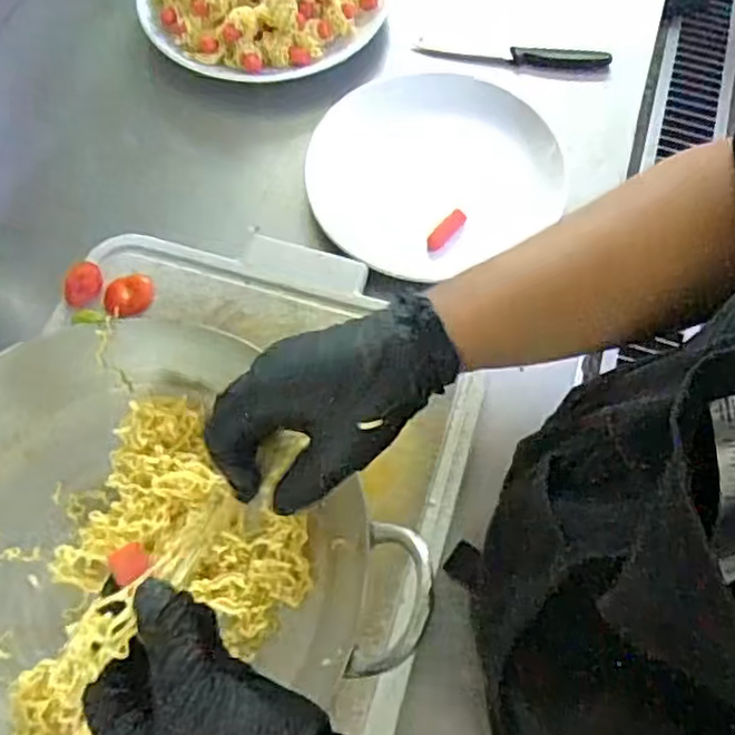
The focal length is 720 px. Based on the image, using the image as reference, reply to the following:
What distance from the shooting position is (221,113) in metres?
0.69

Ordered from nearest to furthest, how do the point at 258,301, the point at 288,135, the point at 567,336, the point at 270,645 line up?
the point at 567,336
the point at 270,645
the point at 258,301
the point at 288,135

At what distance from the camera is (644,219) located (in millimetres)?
355

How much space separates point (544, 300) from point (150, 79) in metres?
0.52

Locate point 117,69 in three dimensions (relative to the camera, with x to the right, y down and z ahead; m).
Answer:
(-0.239, -0.285, 0.681)

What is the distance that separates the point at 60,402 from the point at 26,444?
0.04 metres

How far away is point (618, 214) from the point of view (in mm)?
359

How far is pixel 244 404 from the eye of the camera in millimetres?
388

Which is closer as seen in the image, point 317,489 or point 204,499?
point 317,489

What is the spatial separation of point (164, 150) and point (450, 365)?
44.8 centimetres

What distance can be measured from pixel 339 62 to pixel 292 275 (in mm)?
251

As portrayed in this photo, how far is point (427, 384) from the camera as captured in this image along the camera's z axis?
34.9cm

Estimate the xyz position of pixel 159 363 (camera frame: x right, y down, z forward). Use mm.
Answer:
(-151, -4, 536)

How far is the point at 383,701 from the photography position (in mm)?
482

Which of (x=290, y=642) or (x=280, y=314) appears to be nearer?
(x=290, y=642)

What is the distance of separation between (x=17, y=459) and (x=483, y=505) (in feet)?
1.21

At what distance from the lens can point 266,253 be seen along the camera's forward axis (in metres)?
0.60

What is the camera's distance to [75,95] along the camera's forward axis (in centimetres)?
70.3

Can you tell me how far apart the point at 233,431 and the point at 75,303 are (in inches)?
10.46

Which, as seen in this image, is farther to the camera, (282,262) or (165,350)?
(282,262)

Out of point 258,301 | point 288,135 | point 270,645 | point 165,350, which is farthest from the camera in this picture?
point 288,135

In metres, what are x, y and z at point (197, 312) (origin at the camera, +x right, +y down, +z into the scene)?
(-0.135, -0.045, 0.582)

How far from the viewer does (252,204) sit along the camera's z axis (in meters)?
0.67
